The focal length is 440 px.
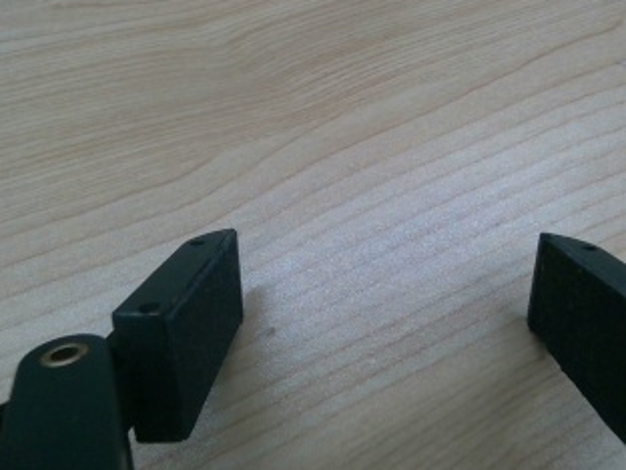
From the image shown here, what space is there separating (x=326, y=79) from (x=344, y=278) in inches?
2.82

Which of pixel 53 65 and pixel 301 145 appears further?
pixel 53 65

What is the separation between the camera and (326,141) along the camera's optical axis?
0.133 meters

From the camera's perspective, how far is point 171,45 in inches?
6.14

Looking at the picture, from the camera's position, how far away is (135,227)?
0.398ft

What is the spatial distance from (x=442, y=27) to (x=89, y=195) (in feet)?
0.431

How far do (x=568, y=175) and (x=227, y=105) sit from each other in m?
0.107

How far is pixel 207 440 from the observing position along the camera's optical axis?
95 millimetres

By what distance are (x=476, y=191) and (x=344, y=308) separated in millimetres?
52

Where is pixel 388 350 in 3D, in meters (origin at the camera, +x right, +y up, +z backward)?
(0.018, -0.028, -0.103)

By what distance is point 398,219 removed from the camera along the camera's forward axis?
11.9 centimetres

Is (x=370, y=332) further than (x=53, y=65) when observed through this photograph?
No

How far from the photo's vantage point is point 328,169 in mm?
127

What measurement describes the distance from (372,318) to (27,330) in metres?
0.083

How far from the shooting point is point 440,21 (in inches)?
6.18

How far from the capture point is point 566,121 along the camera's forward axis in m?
0.132

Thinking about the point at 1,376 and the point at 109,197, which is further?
the point at 109,197

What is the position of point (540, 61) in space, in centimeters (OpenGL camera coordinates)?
(8.0, 6.1, -14.5)

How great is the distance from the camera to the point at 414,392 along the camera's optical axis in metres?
0.098

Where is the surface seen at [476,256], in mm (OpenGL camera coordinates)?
(44, -6, -113)

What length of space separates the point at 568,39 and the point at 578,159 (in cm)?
5.6

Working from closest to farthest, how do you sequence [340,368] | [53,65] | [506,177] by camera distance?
1. [340,368]
2. [506,177]
3. [53,65]

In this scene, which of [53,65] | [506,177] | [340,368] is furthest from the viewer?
[53,65]
